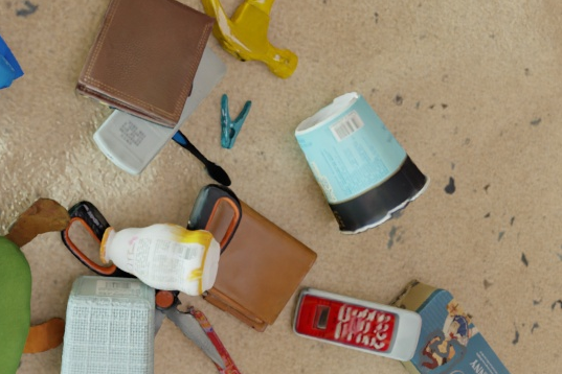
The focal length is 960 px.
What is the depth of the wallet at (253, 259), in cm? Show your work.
Edges: (279, 227), (228, 314)
Real size across the line of sight ≈ 10.5 cm
Size in the image = √((279 - 228)² + (314 - 227)²) = 101 px
Depth = focal length · real size / size in the image = 960 · 10.5 / 101 = 99.8 cm
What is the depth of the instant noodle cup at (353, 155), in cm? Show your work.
Edges: (317, 111), (392, 217)
Real size across the line of sight ≈ 13.6 cm
Size in the image = √((392 - 317)² + (217 - 111)²) = 130 px
Depth = focal length · real size / size in the image = 960 · 13.6 / 130 = 100.4 cm
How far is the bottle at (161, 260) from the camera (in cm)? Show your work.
Edges: (102, 245), (218, 267)
Real size across the line of sight ≈ 11.2 cm
Size in the image = √((218 - 102)² + (267 - 245)²) = 118 px
Depth = focal length · real size / size in the image = 960 · 11.2 / 118 = 91.1 cm
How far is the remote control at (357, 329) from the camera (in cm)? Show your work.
Edges: (294, 310), (418, 340)
Real size across the line of sight ≈ 13.9 cm
Size in the image = √((418 - 294)² + (340 - 310)²) = 128 px
Depth = focal length · real size / size in the image = 960 · 13.9 / 128 = 104.2 cm
